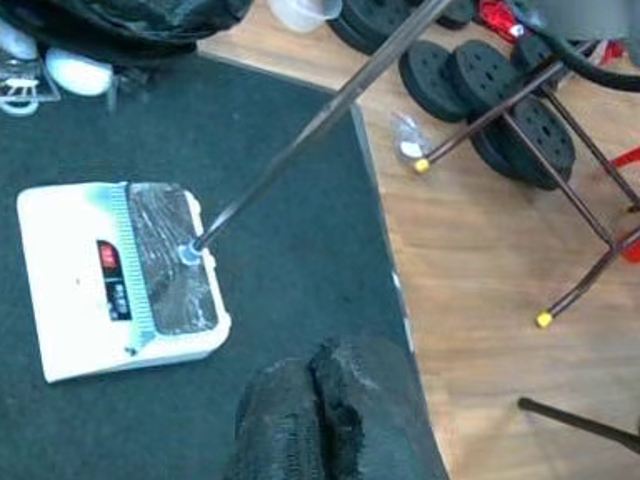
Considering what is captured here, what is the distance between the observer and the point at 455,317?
49.09 inches

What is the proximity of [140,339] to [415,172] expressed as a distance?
737mm

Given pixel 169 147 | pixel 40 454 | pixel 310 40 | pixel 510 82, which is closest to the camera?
pixel 40 454

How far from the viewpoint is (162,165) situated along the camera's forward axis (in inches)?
40.22

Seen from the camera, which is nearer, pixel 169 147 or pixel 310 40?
pixel 169 147

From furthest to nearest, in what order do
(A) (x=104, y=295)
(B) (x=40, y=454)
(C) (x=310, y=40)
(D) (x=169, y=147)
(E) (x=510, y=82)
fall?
(E) (x=510, y=82) → (C) (x=310, y=40) → (D) (x=169, y=147) → (A) (x=104, y=295) → (B) (x=40, y=454)

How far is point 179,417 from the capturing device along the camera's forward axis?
0.851 m

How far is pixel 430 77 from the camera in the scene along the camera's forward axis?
1.517 meters

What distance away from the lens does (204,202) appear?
103.3 cm

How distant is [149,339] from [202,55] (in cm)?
57.1

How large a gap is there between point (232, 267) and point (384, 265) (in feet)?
1.014

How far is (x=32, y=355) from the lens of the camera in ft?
2.560

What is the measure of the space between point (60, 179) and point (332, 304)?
45.5 centimetres

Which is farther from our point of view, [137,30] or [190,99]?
[190,99]

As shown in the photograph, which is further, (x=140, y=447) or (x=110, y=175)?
(x=110, y=175)

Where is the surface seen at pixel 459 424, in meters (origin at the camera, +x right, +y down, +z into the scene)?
(0.230, 0.305, 1.126)

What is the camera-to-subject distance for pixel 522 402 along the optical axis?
1222mm

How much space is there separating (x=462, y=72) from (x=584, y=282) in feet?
1.717

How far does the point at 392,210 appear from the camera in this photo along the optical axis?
4.221 ft

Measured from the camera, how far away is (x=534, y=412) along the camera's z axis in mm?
1244

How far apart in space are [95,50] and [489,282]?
0.841 meters

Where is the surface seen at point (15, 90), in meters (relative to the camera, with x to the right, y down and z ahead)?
(-0.421, -0.207, 0.919)

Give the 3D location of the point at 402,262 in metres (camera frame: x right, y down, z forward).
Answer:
(0.149, 0.040, 1.235)
